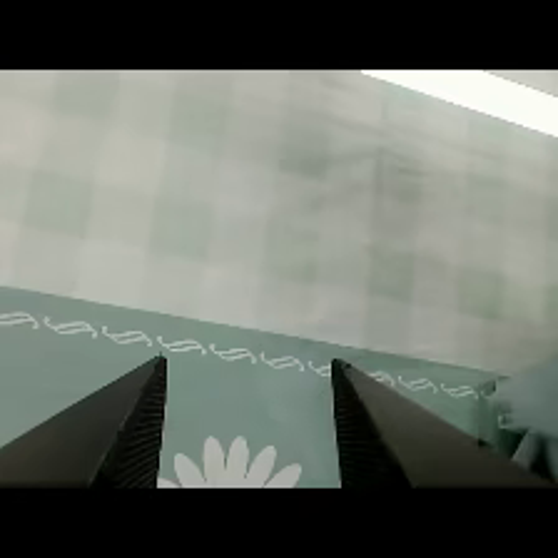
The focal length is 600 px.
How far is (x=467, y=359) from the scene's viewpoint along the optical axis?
0.447 m

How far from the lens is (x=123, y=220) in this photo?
0.391 metres

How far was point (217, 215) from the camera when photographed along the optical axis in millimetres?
411

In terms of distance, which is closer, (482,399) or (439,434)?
(439,434)

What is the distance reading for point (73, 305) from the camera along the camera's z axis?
1.220 feet

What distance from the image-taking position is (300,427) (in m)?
0.400

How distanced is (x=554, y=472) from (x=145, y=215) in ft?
1.148

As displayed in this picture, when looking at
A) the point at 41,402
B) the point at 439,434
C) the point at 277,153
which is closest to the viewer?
the point at 439,434

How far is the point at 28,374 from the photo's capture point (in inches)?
14.05

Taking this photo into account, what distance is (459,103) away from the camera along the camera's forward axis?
49.0cm

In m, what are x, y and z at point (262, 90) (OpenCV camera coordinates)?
(0.002, -0.145, 0.439)

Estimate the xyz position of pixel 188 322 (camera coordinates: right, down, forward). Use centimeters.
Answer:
(-4.7, 2.2, 39.1)

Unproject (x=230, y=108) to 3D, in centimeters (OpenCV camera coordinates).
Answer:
(-2.1, -12.9, 42.8)

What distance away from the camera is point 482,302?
1.508ft

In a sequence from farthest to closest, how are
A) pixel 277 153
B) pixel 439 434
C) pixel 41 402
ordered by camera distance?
pixel 277 153, pixel 41 402, pixel 439 434

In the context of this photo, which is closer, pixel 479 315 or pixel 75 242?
pixel 75 242

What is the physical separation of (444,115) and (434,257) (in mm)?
121

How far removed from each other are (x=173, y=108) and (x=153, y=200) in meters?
0.069

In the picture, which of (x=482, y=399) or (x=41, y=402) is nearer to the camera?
(x=41, y=402)

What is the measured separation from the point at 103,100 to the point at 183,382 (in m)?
0.196

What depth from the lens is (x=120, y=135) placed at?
1.316ft

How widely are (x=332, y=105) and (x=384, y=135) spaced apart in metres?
0.047

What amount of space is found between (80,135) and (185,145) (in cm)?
6.9
